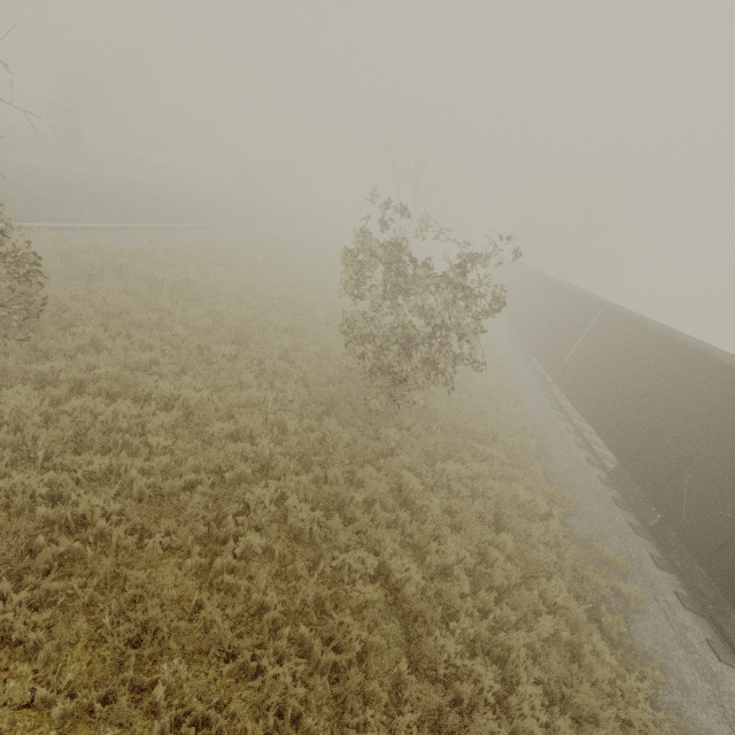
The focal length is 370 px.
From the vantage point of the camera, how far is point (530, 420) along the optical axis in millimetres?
14086

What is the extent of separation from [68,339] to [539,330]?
66.6 feet

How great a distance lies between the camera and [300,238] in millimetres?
29125

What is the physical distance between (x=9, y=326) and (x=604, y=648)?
13598 millimetres

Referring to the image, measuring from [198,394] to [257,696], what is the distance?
5447 mm

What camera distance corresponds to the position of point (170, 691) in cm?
414

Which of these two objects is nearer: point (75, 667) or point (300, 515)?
point (75, 667)

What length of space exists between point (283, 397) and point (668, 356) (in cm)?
1114

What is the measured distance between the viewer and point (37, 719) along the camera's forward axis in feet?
11.8

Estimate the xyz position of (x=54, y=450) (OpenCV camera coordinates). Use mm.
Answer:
(-4923, 1310, 5781)

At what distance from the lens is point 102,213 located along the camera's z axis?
15.9 meters

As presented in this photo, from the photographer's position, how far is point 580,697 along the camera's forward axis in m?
5.44

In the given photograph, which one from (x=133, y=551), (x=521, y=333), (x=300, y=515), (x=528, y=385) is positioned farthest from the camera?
(x=521, y=333)

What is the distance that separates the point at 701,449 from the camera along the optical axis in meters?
8.56

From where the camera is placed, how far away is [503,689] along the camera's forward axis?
18.5 ft

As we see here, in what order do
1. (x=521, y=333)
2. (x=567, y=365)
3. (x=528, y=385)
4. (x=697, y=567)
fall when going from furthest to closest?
(x=521, y=333)
(x=528, y=385)
(x=567, y=365)
(x=697, y=567)

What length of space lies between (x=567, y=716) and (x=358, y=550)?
358 cm

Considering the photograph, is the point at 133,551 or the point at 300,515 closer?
the point at 133,551

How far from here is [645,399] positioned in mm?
10859

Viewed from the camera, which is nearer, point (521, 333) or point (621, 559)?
point (621, 559)
